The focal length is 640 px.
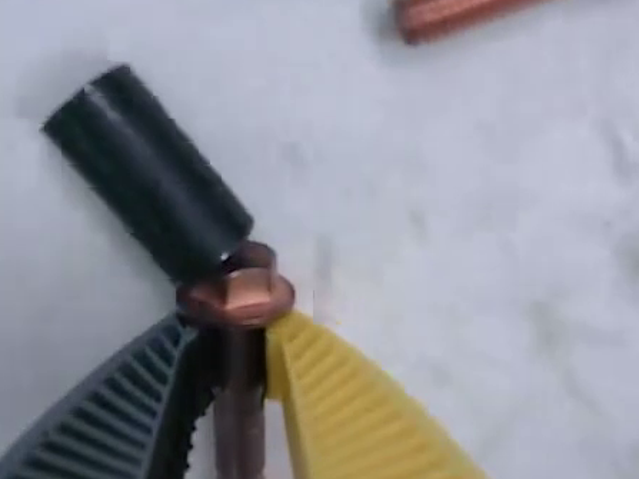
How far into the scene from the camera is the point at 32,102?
11.5 centimetres

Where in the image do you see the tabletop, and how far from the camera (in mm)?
[525,226], 127 mm

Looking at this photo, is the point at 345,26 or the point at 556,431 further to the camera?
the point at 556,431

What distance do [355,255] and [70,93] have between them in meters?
0.062

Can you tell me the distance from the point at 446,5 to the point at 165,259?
6.5cm

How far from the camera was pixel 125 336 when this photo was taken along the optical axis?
12.8 cm

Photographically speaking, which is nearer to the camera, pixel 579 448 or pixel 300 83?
pixel 300 83

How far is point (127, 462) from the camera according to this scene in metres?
0.087

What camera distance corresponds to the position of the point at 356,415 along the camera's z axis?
10.0 cm

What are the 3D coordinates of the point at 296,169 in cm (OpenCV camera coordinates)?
(-0.4, -1.3, 12.1)

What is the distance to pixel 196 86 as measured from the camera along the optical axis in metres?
0.116

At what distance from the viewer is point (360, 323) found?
13.0 cm

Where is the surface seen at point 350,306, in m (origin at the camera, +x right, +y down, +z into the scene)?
(0.006, 0.013, 0.129)

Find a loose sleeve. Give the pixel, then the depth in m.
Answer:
(146,170), 0.108 m

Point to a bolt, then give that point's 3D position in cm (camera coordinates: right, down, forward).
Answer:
[236, 469], at (-1.6, 4.4, 12.4)

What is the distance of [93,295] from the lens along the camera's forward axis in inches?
4.95

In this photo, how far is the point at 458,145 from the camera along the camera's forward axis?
0.122 metres

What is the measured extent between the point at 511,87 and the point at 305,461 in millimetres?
74
